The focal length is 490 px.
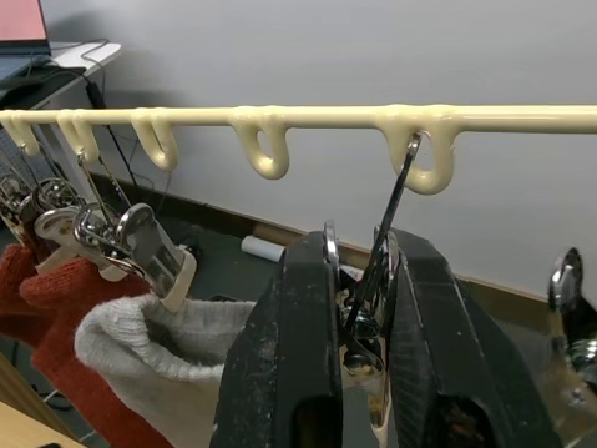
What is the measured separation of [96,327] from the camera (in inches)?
5.93

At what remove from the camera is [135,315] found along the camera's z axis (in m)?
0.146

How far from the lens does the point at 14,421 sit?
36.8cm

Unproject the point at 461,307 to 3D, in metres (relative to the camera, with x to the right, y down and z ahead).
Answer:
(0.025, 0.013, 0.073)

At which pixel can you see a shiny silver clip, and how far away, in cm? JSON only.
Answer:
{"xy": [378, 306], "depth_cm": 9.2}

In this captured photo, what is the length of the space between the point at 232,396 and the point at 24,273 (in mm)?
174

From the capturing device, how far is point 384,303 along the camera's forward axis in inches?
3.56

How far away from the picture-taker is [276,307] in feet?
0.246

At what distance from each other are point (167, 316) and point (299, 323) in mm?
93

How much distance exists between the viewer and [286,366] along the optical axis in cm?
6.6

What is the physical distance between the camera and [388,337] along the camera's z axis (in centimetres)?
9.1

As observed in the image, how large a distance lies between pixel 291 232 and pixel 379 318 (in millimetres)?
1173

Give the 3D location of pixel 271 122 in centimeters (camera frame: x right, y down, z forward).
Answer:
(-0.7, -2.6, 12.1)

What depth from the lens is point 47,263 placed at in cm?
19.5

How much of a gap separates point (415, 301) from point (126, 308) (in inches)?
3.96
